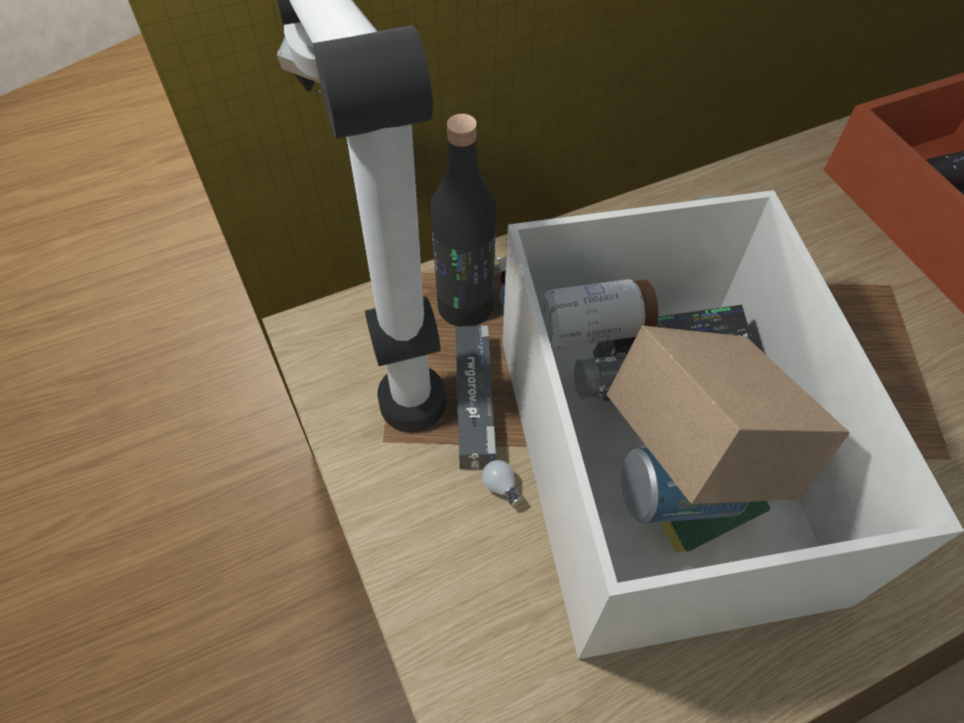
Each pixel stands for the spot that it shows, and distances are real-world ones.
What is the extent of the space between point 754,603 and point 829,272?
0.55m

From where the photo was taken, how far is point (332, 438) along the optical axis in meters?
0.91

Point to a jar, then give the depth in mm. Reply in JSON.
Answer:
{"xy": [599, 312], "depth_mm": 793}

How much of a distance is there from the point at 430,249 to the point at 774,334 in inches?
28.60

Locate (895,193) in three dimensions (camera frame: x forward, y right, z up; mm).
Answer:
(1058, 581, 236)

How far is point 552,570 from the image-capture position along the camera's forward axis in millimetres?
822

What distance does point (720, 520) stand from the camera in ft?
2.64

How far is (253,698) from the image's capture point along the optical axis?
152.8 centimetres

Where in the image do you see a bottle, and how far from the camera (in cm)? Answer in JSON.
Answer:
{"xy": [463, 232], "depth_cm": 84.9}

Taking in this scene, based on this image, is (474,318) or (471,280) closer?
(471,280)

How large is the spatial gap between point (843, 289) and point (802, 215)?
0.475 ft

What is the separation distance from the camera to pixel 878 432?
696 mm

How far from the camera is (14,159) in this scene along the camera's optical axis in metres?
2.40

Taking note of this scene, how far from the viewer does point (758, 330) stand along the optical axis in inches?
35.44

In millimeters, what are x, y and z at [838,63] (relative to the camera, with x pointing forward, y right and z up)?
(1522, 720, 602)

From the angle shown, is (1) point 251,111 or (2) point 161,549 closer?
(1) point 251,111

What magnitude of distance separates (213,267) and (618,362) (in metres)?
1.66

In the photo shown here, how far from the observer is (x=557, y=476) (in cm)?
73.2

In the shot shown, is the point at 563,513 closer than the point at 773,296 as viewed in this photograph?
Yes
